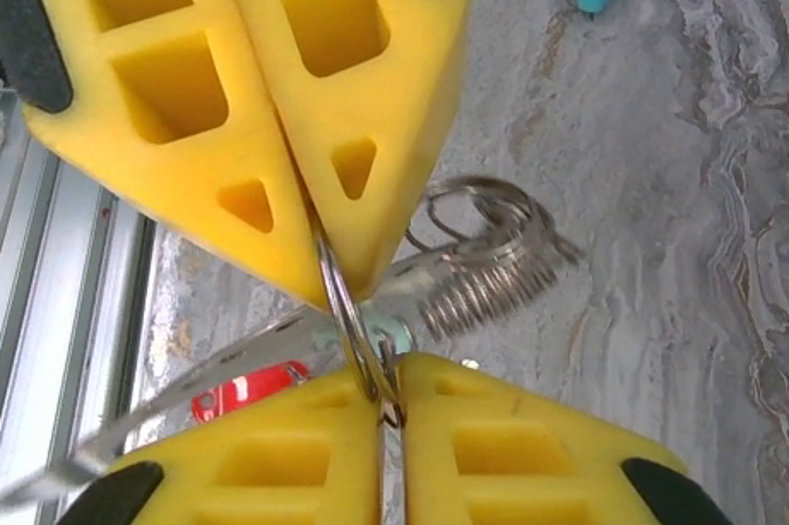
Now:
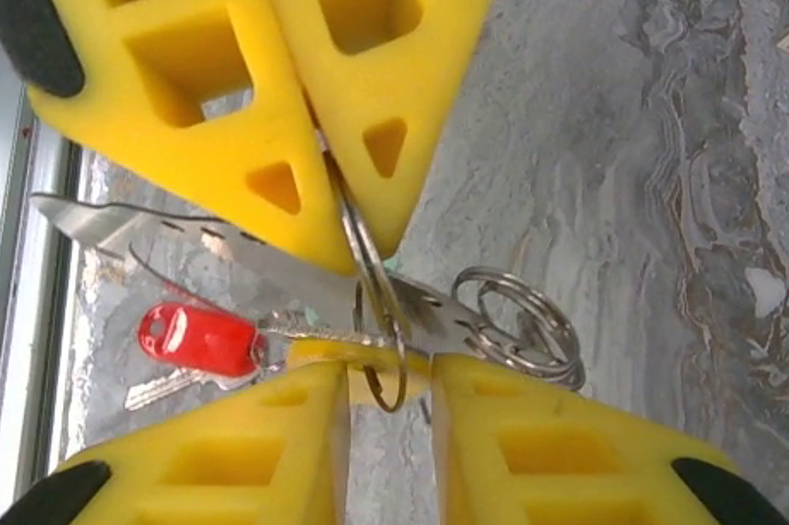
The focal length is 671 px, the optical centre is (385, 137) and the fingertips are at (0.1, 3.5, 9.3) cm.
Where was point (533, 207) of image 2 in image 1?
[591, 286]
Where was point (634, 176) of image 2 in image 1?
[696, 255]
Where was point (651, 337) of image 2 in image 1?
[722, 426]
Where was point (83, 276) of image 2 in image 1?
[150, 349]
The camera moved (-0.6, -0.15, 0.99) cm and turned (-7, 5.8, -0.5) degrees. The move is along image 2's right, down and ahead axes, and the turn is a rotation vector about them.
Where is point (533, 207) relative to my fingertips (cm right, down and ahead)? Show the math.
Match in image 1: (591, 286)
Lens distortion: small
Without the rotation = (591, 286) rotated by (7, -5.8, 0.5) degrees = (515, 201)
Parallax in x = 515 − 533 = -18 px
Pixels from centre = 515 − 385 = 130 px
Depth = (focal length × move right − pixels from centre × move ahead) ÷ parallax = (671 × (-0.6) − 130 × 0.99) ÷ (-18) = (-402.6 − 128.7) ÷ (-18) = -531.3 ÷ (-18) = 29.5 cm
Right of the camera = (x − centre x) × depth ÷ focal length = (533 − 385) × 29.5 ÷ 671 = 6.5 cm
Down from the camera = (y − centre y) × depth ÷ focal length = (207 − 137) × 29.5 ÷ 671 = 3.1 cm
From the fingertips = (right, down, depth) − fingertips = (6.5, 3.1, 29.5) − (0.1, 3.5, 9.3) = (6.4, -0.4, 20.2) cm
Would the fingertips close on that exact spot? no
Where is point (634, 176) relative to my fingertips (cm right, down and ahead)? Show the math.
Match in image 1: (696, 255)
Lens distortion: small
Without the rotation = (696, 255) rotated by (7, -5.8, 0.5) degrees = (613, 171)
Parallax in x = 613 − 634 = -21 px
Pixels from centre = 613 − 385 = 228 px
Depth = (focal length × move right − pixels from centre × move ahead) ÷ parallax = (671 × (-0.6) − 228 × 0.99) ÷ (-21) = (-402.6 − 225.72) ÷ (-21) = -628.32 ÷ (-21) = 29.9 cm
Right of the camera = (x − centre x) × depth ÷ focal length = (634 − 385) × 29.9 ÷ 671 = 11.1 cm
Down from the camera = (y − centre y) × depth ÷ focal length = (176 − 137) × 29.9 ÷ 671 = 1.7 cm
From the fingertips = (right, down, depth) − fingertips = (11.1, 1.7, 29.9) − (0.1, 3.5, 9.3) = (11.0, -1.8, 20.6) cm
Would the fingertips close on that exact spot? no
